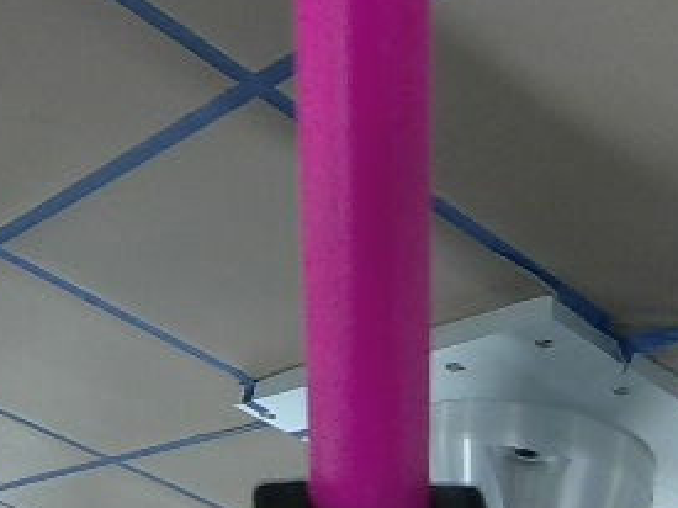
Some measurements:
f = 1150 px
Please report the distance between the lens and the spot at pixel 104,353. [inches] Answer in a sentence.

From the viewpoint of this photo, the spot at pixel 104,353 is 28.6 inches away.

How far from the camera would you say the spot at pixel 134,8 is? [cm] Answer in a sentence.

The spot at pixel 134,8 appears at a camera distance of 42.1 centimetres.

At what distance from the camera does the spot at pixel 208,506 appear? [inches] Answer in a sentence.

Along the camera's viewing axis, the spot at pixel 208,506 is 38.3 inches out.

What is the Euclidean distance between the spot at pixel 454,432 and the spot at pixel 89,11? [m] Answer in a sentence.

The vector from the spot at pixel 454,432 to the spot at pixel 89,11 has a length of 0.330 metres.

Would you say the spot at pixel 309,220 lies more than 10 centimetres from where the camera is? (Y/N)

Y

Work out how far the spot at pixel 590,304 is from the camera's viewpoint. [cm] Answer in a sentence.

The spot at pixel 590,304 has a depth from the camera of 55.8 centimetres.

